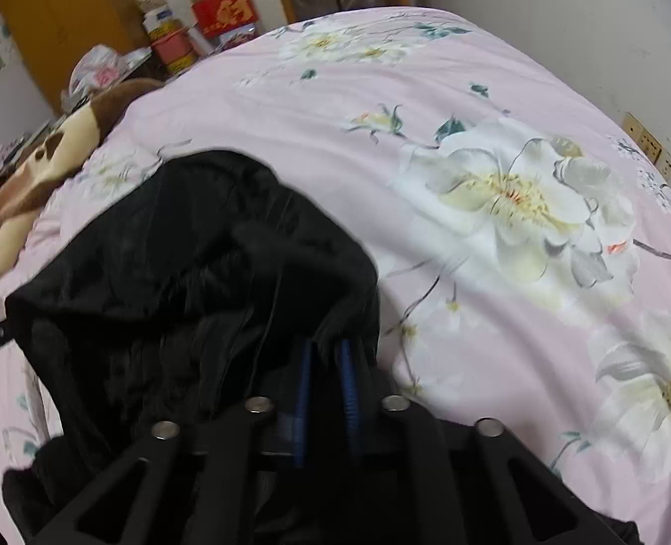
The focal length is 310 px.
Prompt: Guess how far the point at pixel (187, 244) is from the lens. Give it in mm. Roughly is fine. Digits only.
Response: 229

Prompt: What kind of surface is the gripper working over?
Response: a bed with pale pink floral bedding

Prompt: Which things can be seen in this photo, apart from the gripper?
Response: black garment, floral bedding, brown and tan fabric, wall outlet, plastic bag, assorted clutter

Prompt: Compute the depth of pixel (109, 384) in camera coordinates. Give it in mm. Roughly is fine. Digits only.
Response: 183

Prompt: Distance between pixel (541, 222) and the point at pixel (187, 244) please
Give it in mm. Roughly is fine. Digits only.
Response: 274

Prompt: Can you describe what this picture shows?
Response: A black two-fingered gripper reaches toward a crumpled black garment lying on pale pink bedding printed with large white flowers, with assorted items in the background.

